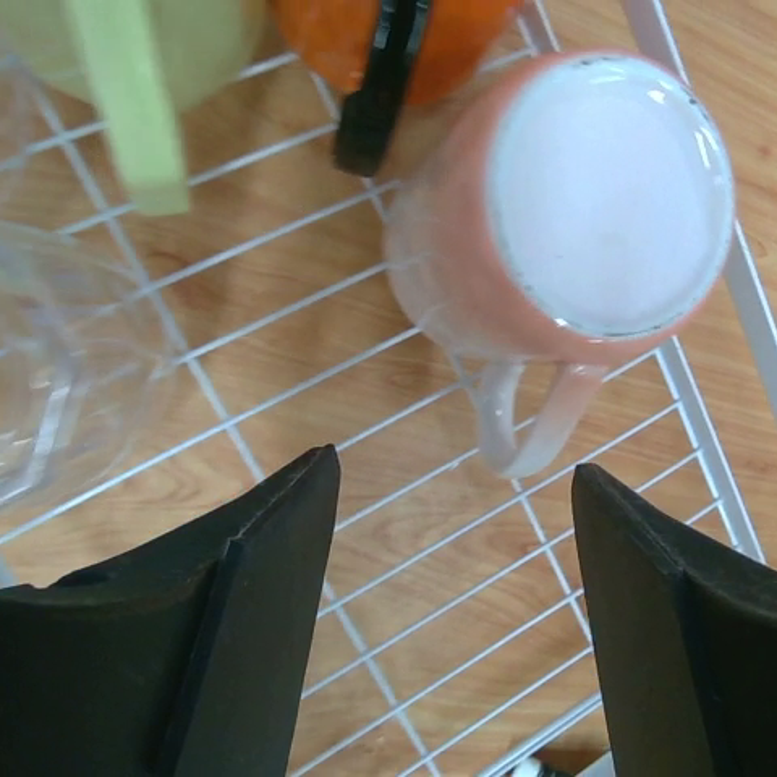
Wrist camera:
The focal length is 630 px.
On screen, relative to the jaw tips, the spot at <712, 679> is lower.
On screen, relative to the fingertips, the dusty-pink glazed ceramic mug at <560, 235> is higher.
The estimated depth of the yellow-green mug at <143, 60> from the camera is 140 mm.
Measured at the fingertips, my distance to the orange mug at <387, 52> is 111 mm.
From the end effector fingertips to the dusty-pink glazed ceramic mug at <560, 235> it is 63 mm.
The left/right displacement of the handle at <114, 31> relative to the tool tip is 74 mm left.
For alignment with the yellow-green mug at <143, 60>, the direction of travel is left.
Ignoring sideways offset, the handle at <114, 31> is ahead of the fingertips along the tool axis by 63 mm.
